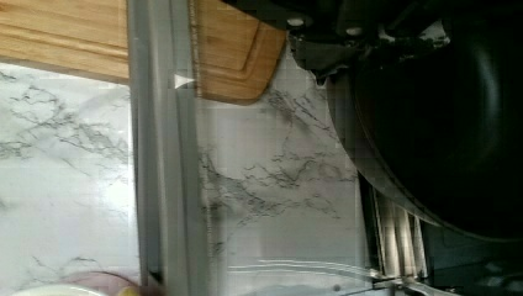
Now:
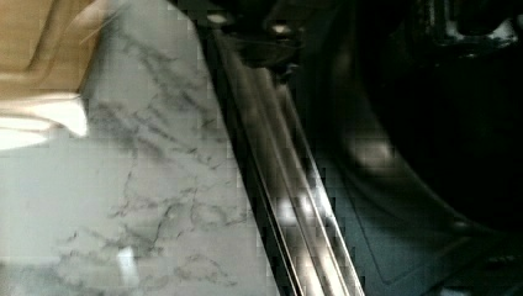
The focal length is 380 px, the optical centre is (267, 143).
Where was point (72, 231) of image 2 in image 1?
[252, 164]
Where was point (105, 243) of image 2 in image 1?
[268, 175]
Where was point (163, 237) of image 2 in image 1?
[300, 179]
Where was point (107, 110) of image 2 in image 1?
[279, 96]
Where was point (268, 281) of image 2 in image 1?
[359, 222]
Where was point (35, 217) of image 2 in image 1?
[235, 153]
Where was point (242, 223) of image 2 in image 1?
[351, 182]
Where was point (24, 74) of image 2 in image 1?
[239, 73]
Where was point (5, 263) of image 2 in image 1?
[219, 174]
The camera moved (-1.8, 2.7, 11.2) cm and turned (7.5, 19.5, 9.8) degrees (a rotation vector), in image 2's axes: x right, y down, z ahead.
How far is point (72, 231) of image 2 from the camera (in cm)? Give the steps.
In image 1: (252, 164)
Lens distortion: small
Corrected for the turn = (252, 164) rotated by (-7.5, -19.5, -9.8) degrees = (123, 233)
Parallax in x = 123 − 72 = 51 px
Pixels from centre = 123 − 267 = -144 px
Depth = (focal length × move right − pixels from centre × move ahead) / parallax = (380 × (-1.8) − (-144) × 11.2) / 51 = (-684 − (-1612.8)) / 51 = 928.8 / 51 = 18.2 cm
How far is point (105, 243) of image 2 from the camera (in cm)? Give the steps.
In image 1: (268, 175)
Lens distortion: small
Corrected for the turn = (268, 175) rotated by (-7.5, -19.5, -9.8) degrees = (143, 241)
Parallax in x = 143 − 105 = 38 px
Pixels from centre = 143 − 267 = -124 px
Depth = (focal length × move right − pixels from centre × move ahead) / parallax = (380 × (-1.8) − (-124) × 11.2) / 38 = (-684 − (-1388.8)) / 38 = 704.8 / 38 = 18.5 cm
